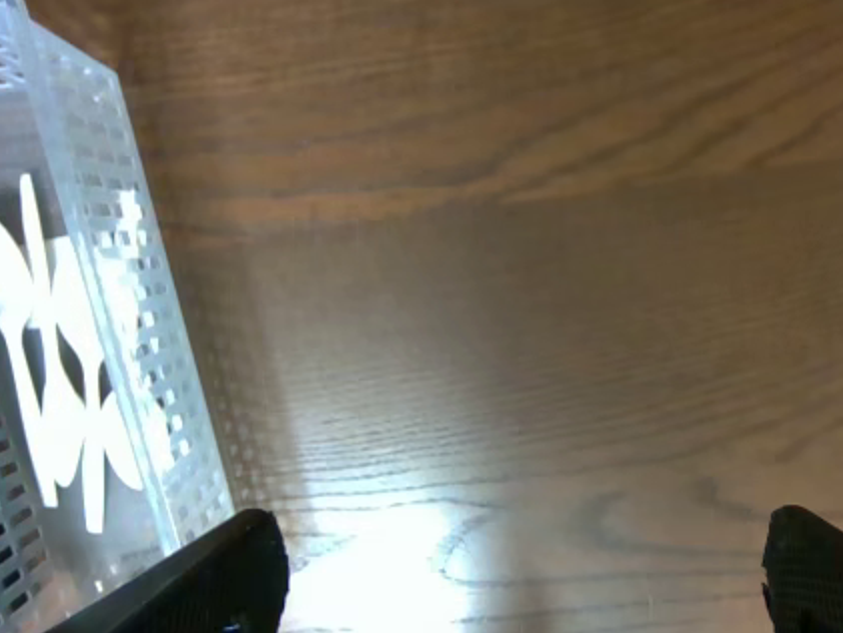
the white spoon @ (1, 285) sideways correction: Left: 27.2 cm
end effector aim correction toward the white basket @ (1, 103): Left: 27.1 cm, then up: 3.5 cm
fingers to the white spoon @ (1, 285) forward along the tool axis: 24.3 cm
the white basket forward separation from the jaw tips along the gripper's axis: 28.2 cm
